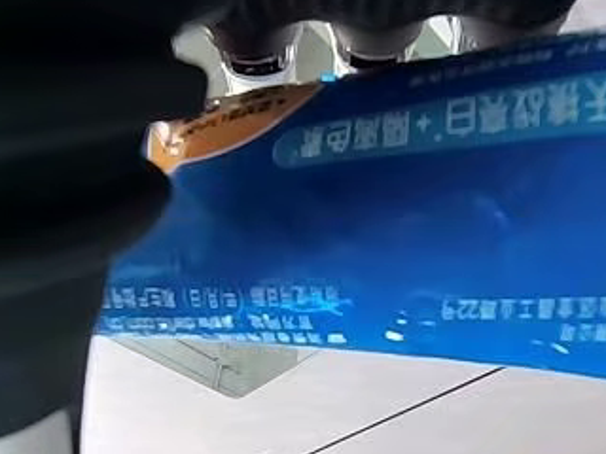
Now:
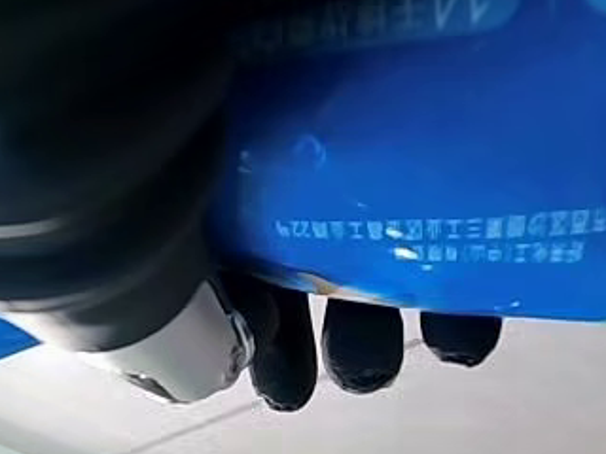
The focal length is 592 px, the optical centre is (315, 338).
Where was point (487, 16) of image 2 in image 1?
moved
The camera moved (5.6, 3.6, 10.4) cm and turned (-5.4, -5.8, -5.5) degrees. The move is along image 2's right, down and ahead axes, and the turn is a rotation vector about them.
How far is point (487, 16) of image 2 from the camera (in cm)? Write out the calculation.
In image 1: it moved, so can't triangulate
Depth ≈ 7.1 cm
